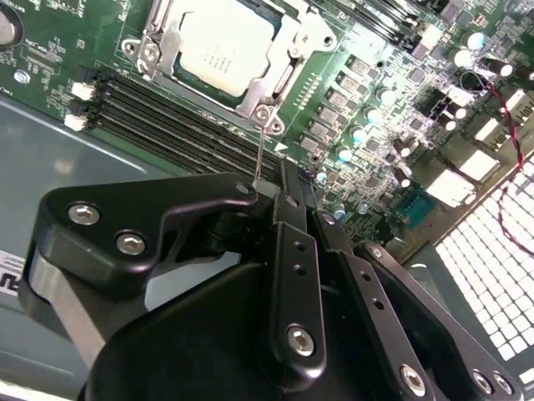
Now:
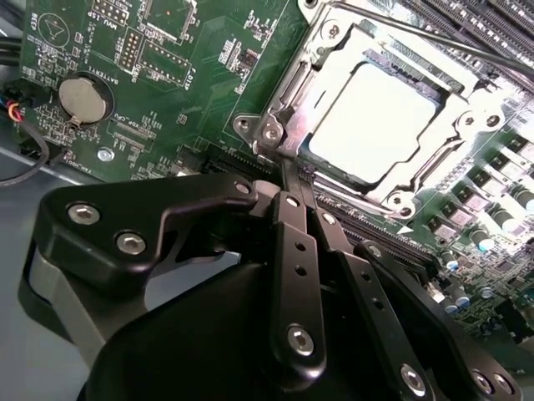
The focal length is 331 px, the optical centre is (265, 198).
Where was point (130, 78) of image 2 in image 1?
[34, 7]
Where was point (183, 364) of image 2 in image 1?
on the gripper
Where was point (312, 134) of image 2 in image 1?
[181, 52]
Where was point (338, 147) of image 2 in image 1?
[203, 63]
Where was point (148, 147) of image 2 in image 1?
[57, 70]
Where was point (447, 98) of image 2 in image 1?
[281, 18]
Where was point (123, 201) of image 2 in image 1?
on the gripper
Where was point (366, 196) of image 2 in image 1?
[237, 111]
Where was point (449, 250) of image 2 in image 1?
[322, 166]
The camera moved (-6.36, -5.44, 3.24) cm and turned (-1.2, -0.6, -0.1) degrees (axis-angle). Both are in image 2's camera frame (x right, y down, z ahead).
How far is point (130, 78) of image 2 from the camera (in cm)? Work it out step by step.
Same point in image 1: (34, 7)
Lens distortion: small
Without the rotation = (34, 7) rotated by (1.2, 0.6, 0.1) degrees = (37, -1)
Disparity in x = 37 - 130 = -93 px
Pixels from centre = 37 - 265 = -228 px
Depth = (focal length * move right - pixels from centre * move ahead) / disparity = (331 * (-6.36) - (-228) * 3.24) / (-93) = (-2105.16 - (-738.72)) / (-93) = -1366.44 / (-93) = 14.7 cm
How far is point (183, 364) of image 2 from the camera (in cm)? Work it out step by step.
Same point in image 1: it moves with the camera, so can't triangulate
Depth by eye: about 5.8 cm
